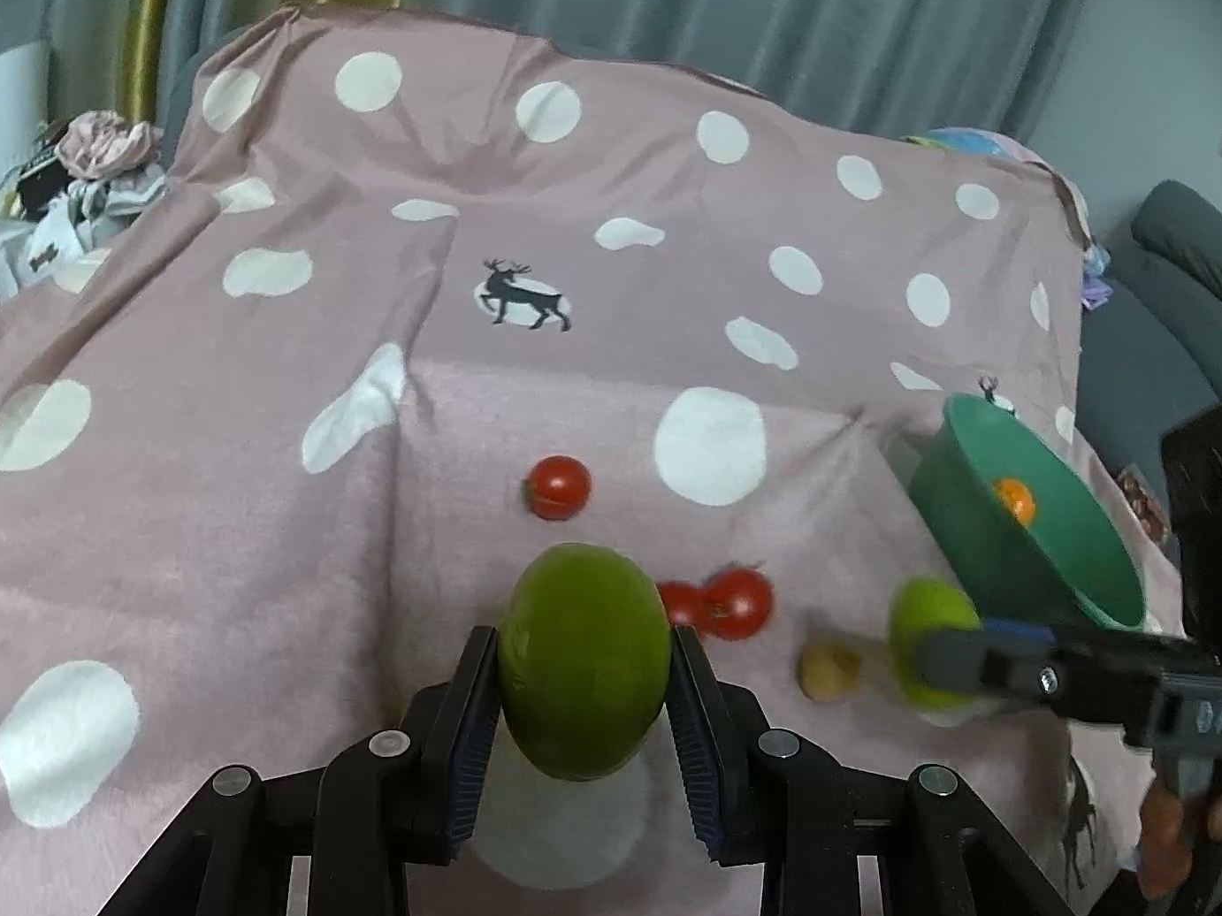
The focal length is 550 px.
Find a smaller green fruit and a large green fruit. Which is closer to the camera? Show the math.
Smaller green fruit: at (927, 604), depth ~ 13.7 cm
Large green fruit: at (583, 639), depth ~ 9.7 cm
Comparison: 9.7 < 13.7
Closer: large green fruit
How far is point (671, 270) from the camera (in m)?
0.461
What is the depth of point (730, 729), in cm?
8.2
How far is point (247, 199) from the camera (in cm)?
37.5
